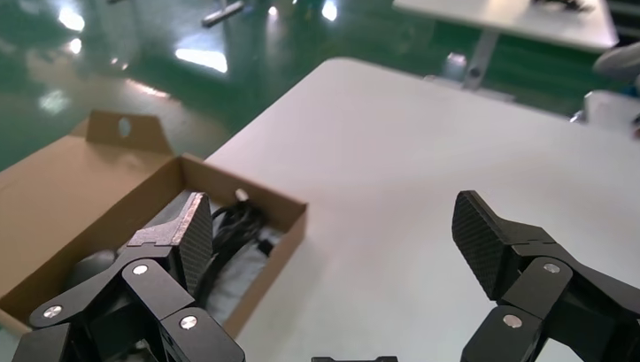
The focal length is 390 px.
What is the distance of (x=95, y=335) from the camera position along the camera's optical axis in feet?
0.310

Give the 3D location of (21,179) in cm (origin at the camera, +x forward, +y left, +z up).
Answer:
(43.4, 35.0, 0.2)

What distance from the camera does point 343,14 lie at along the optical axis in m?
3.284

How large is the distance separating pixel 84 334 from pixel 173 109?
6.983 ft

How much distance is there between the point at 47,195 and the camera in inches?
16.33

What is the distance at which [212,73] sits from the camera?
2359mm

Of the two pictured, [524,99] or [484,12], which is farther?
[524,99]

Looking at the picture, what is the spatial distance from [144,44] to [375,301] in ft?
9.189

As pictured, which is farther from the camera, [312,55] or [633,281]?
[312,55]

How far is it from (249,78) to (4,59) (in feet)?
5.235

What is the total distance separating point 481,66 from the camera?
1.258 m

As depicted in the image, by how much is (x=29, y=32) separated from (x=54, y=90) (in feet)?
3.306

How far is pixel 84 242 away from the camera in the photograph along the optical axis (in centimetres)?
38.0

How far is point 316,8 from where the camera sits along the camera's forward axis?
3355 mm

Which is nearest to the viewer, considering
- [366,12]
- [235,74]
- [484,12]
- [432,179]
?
[432,179]

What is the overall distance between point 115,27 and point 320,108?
283.7 cm

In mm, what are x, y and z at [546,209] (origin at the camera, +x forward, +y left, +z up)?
(528, -305, -38)

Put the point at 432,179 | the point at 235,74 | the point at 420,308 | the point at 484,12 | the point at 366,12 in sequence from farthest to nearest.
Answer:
the point at 366,12, the point at 235,74, the point at 484,12, the point at 432,179, the point at 420,308

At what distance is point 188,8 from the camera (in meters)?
3.203

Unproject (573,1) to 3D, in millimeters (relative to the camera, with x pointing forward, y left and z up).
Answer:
(1197, -774, 551)

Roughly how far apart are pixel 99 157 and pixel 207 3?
3315mm

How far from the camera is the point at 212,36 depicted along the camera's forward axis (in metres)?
2.787

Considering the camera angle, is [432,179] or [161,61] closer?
[432,179]
